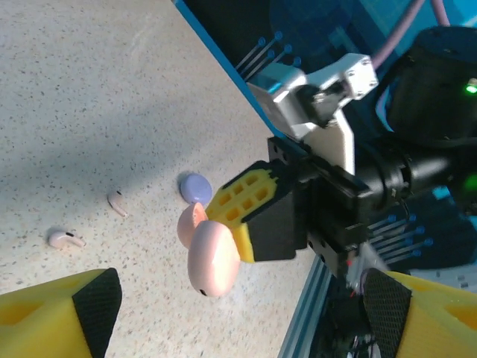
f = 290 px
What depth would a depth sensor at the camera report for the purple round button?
41.3 cm
